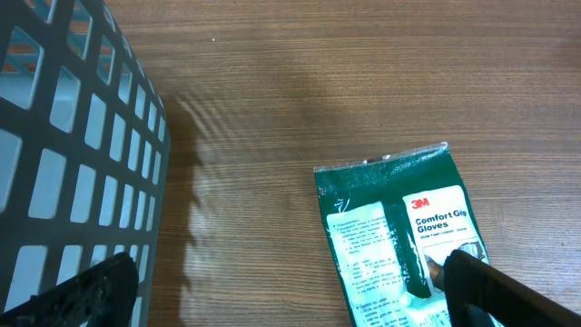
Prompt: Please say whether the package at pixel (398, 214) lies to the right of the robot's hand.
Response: yes

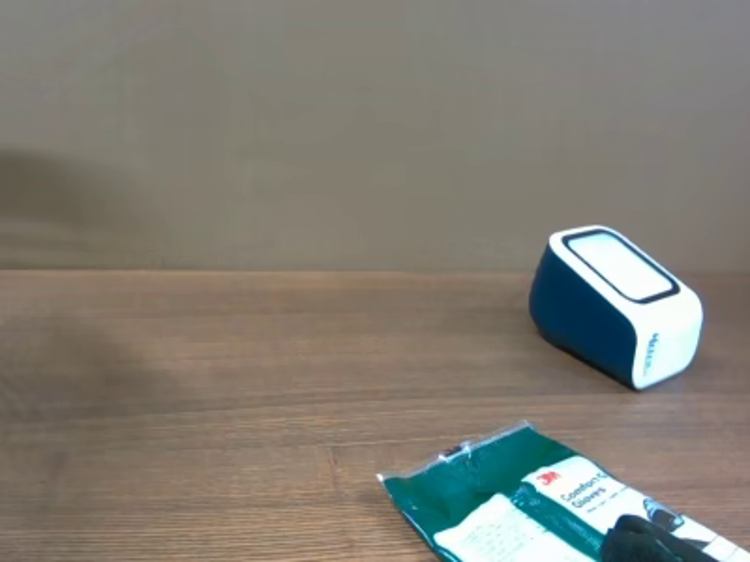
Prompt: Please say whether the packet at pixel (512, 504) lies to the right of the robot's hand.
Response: yes

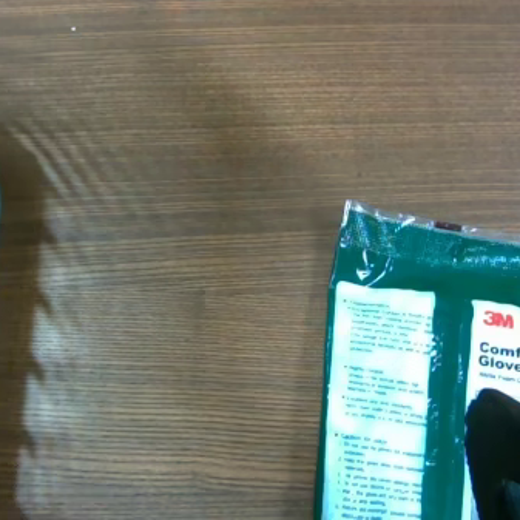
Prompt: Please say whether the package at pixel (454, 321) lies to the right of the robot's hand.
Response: yes

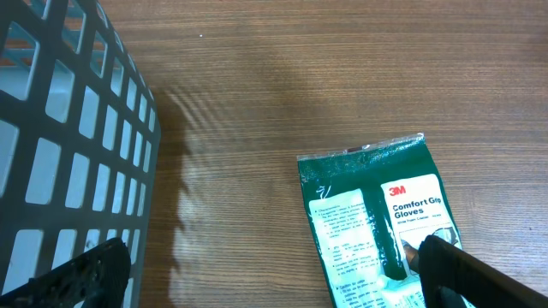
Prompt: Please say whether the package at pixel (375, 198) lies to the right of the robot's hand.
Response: yes

